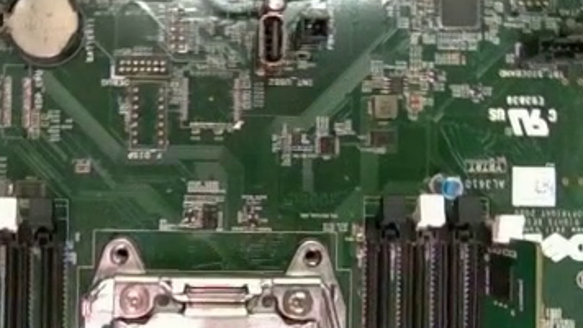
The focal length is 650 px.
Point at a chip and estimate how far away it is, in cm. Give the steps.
Position in the image: (460, 2)
Edges: (439, 9), (480, 9)
Apparent size = 480 - 439 = 41 px
True size: about 1.2 cm
Distance = focal length * true size / apparent size = 650 * 1.2 / 41 = 19.0 cm
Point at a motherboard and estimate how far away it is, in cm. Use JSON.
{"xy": [395, 210], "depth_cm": 17.4}
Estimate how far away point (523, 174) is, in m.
0.192
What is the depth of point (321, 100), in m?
0.192
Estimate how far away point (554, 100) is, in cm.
19.3
